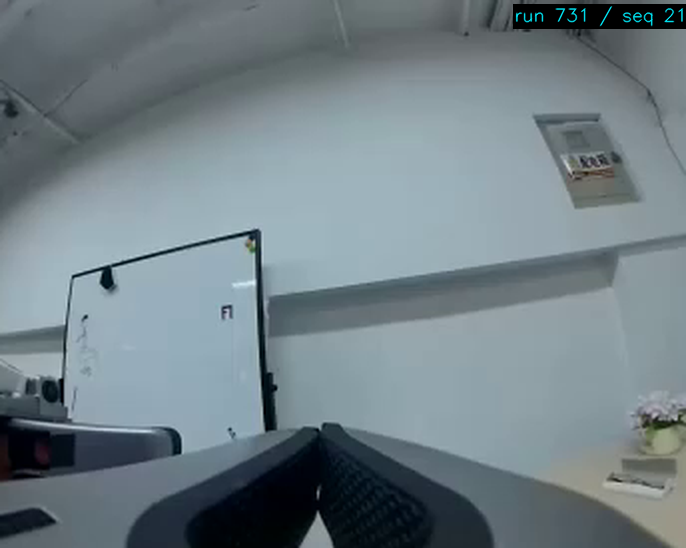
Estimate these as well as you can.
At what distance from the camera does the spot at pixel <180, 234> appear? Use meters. Approx. 1.47 m
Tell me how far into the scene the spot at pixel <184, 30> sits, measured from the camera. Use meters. Approx. 1.46 m
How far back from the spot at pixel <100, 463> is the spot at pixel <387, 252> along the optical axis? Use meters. Approx. 1.16 m
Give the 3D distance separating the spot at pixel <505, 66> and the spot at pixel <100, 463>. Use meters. Approx. 2.32 m
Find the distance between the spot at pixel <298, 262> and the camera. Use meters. Approx. 1.32 m
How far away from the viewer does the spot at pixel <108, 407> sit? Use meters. Approx. 1.10 m
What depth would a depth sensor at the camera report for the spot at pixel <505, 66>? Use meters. Approx. 1.55 m
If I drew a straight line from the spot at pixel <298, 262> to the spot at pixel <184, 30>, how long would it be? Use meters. Approx. 1.71 m
